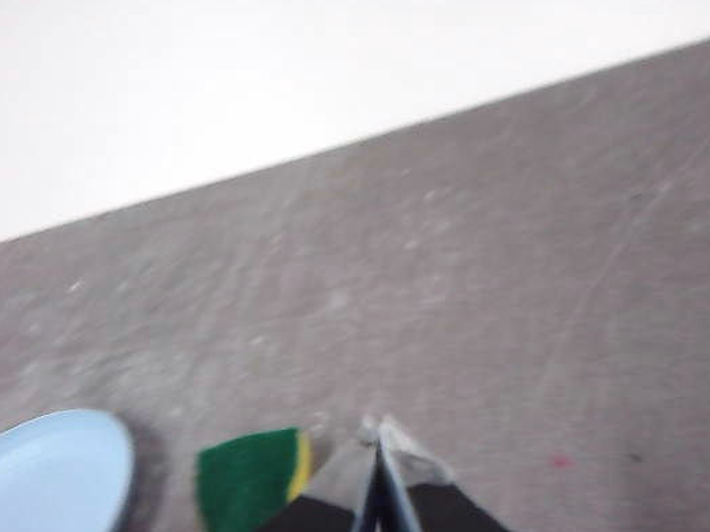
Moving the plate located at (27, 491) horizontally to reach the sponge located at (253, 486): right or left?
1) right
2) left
1) right
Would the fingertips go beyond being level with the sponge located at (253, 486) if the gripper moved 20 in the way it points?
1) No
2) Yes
2) Yes
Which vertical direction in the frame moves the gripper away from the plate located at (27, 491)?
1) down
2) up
2) up
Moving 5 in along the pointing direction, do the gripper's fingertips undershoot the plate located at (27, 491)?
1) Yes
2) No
1) Yes
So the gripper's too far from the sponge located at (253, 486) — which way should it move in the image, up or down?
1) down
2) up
1) down
